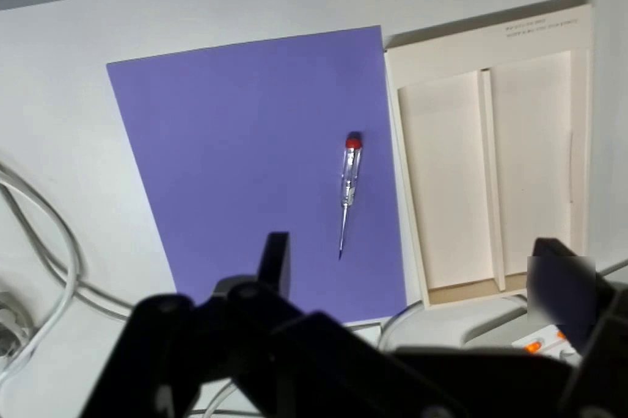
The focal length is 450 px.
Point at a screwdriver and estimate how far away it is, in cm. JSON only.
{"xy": [352, 156], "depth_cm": 45.3}
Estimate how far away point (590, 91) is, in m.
0.42
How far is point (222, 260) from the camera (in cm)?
49.9
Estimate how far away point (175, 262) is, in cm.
49.8
